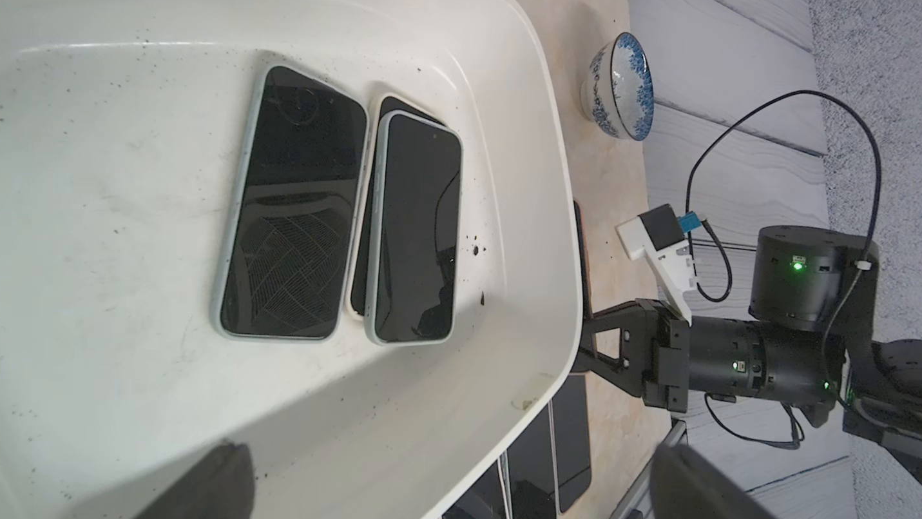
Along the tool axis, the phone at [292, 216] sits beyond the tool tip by 16.1 centimeters.
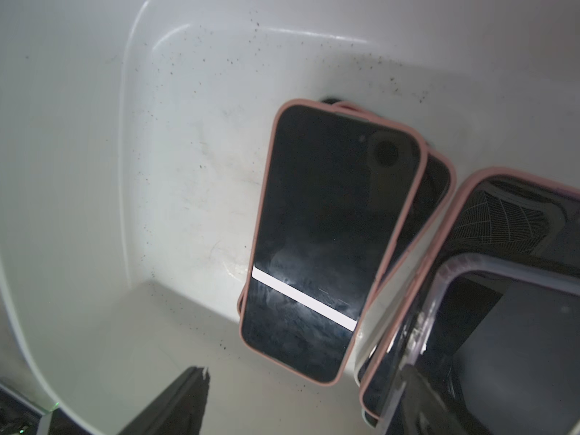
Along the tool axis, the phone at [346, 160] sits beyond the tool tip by 5.2 centimeters.
